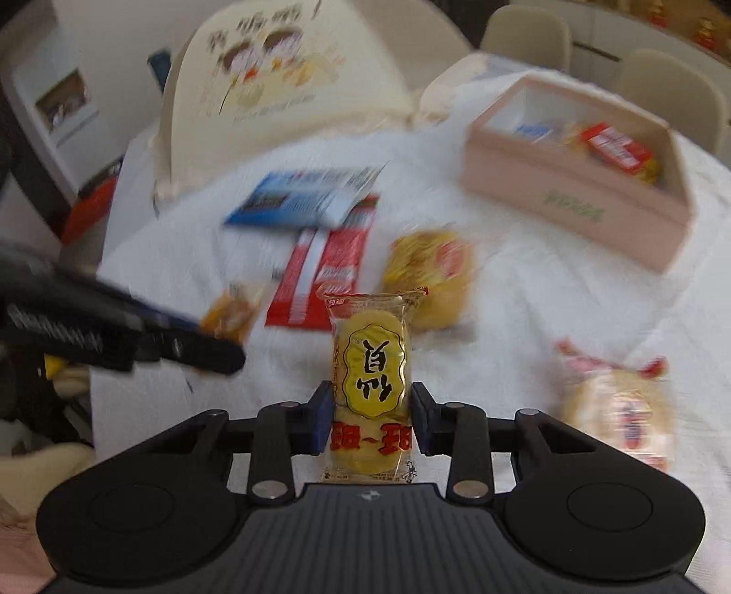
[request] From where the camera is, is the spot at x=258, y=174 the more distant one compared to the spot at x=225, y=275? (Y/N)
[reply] Y
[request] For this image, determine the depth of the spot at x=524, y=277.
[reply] About 0.227 m
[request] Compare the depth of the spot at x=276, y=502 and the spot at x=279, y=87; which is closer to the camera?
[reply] The spot at x=276, y=502
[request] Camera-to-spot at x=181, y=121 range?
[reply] About 0.381 m
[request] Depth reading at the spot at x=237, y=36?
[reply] About 0.338 m
